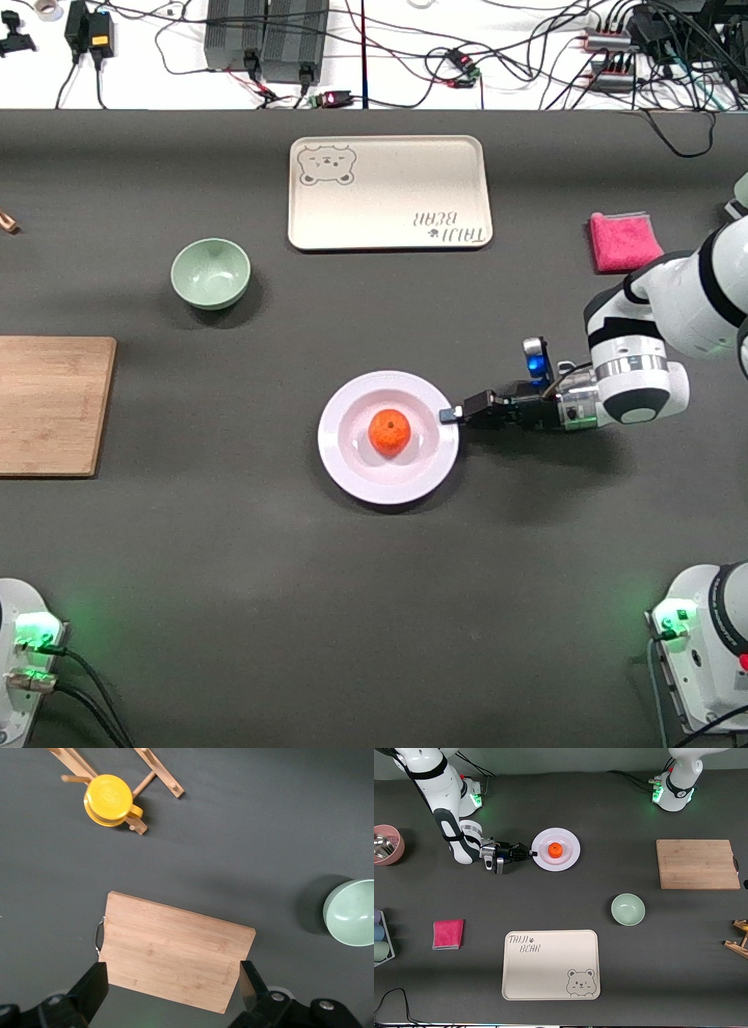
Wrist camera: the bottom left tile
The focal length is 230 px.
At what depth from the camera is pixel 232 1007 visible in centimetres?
56.7

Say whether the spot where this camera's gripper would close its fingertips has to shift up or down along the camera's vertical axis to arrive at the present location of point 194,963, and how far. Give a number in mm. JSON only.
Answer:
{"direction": "down", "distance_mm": 109}

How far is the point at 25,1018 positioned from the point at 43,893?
0.495 metres

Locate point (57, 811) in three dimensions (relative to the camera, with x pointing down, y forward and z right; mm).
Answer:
(-163, 461, -268)

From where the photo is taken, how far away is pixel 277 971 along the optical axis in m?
0.528

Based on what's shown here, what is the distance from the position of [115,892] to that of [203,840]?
22.3cm

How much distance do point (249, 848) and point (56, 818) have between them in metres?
0.402

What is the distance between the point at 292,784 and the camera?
414mm

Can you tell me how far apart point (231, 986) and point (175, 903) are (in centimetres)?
24.0

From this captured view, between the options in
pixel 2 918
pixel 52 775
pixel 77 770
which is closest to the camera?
pixel 77 770

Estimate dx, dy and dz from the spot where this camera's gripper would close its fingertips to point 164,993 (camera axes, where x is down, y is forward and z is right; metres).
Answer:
(0.192, 0.392, -0.048)

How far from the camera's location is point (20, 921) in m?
0.543

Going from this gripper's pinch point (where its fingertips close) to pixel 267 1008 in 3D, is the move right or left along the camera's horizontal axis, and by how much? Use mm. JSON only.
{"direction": "right", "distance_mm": 44}

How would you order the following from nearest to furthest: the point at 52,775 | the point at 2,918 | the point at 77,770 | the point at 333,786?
the point at 77,770 < the point at 333,786 < the point at 52,775 < the point at 2,918

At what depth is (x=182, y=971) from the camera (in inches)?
20.97

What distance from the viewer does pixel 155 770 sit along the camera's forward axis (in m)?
0.399

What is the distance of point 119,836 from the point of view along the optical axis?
466mm

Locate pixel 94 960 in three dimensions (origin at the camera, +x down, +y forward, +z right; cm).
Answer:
(17.3, 55.8, -23.2)

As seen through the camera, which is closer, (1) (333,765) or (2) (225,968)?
(1) (333,765)

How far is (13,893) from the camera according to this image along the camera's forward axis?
20.57 inches

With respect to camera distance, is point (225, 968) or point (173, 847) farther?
point (225, 968)

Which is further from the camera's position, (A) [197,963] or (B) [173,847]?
(A) [197,963]

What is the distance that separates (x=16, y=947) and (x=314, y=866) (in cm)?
72.2

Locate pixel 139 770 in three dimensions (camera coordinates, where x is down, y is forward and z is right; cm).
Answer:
(-22.8, 42.5, -9.3)

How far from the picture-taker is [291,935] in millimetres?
500

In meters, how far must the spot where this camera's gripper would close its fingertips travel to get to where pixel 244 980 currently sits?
0.052

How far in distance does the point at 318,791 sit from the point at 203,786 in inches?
8.36
